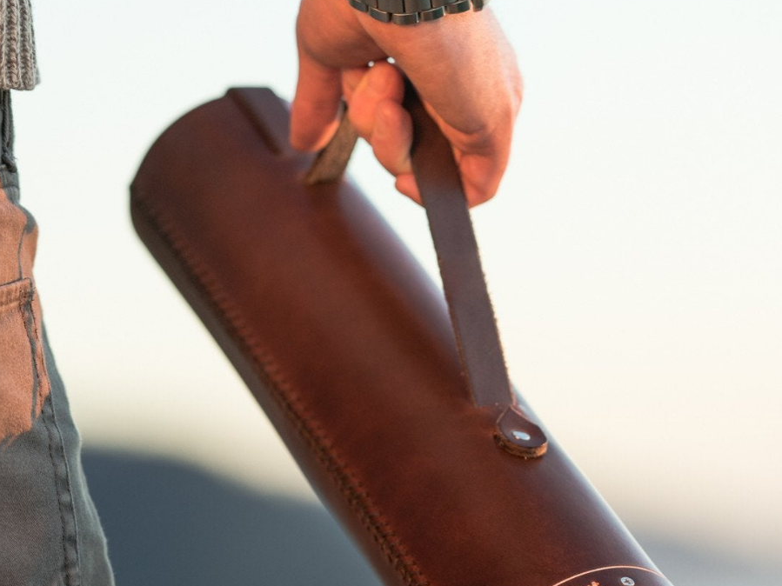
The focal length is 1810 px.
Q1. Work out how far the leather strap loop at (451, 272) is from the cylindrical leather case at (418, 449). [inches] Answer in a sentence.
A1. The straight-line distance between the leather strap loop at (451, 272) and the cylindrical leather case at (418, 449) is 3.6 inches.

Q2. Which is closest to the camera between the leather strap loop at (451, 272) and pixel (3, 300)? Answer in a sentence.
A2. In this photo, of the leather strap loop at (451, 272) and pixel (3, 300), the one closer to the camera is pixel (3, 300).

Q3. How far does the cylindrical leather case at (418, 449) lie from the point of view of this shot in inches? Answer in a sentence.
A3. From the viewpoint of this photo, the cylindrical leather case at (418, 449) is 35.2 inches away.

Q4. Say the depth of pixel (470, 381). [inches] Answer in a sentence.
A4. From the viewpoint of this photo, pixel (470, 381) is 35.4 inches away.

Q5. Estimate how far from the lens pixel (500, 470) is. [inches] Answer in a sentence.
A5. The photo places pixel (500, 470) at a depth of 34.3 inches.

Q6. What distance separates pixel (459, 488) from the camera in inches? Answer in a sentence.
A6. The estimated depth of pixel (459, 488) from the camera is 34.3 inches.

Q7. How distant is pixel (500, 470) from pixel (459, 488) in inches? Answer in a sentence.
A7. The segment joining pixel (459, 488) and pixel (500, 470) has a length of 0.8 inches.

